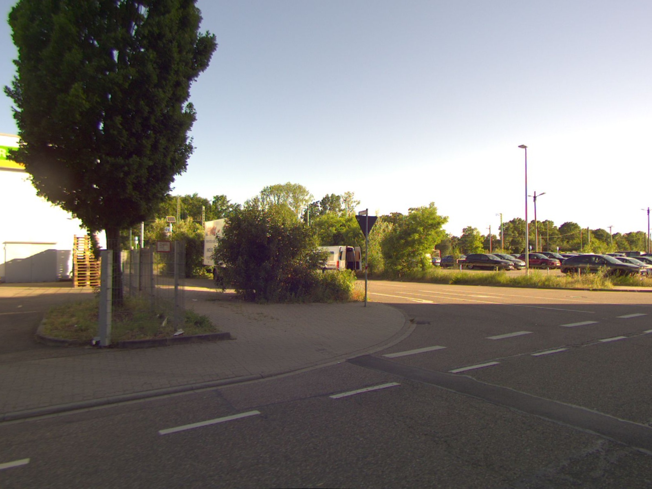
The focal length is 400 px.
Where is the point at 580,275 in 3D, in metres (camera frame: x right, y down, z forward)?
(14.87, 1.76, 24.07)

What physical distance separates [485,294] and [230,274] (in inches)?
425

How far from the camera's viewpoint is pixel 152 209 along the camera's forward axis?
1042 centimetres

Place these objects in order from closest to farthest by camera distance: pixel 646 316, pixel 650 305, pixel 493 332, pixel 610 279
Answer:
pixel 493 332
pixel 646 316
pixel 650 305
pixel 610 279

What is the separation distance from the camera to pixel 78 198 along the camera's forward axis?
966 cm

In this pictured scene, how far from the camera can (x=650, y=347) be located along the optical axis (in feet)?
22.8

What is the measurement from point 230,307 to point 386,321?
169 inches

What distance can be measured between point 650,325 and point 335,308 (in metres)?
7.53

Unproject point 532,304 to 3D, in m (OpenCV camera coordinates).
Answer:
(7.07, 1.97, 14.02)

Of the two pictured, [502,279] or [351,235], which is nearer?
[502,279]

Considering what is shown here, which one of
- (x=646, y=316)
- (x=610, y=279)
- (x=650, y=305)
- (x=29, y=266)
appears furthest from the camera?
(x=610, y=279)

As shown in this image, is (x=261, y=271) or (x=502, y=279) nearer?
(x=261, y=271)

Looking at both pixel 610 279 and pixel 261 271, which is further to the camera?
pixel 610 279

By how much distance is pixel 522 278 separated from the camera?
25249 millimetres

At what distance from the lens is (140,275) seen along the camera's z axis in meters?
11.3

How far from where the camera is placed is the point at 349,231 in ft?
122

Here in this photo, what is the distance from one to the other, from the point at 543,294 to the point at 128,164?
1666cm

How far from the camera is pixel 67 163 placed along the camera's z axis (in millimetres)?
8875

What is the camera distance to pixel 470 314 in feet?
38.1

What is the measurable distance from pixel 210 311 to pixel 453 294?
1106 cm

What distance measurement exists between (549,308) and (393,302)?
486 cm

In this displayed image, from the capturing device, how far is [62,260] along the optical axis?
23.5 m

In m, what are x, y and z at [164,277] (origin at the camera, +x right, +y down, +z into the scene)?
(-3.43, 0.67, 8.39)
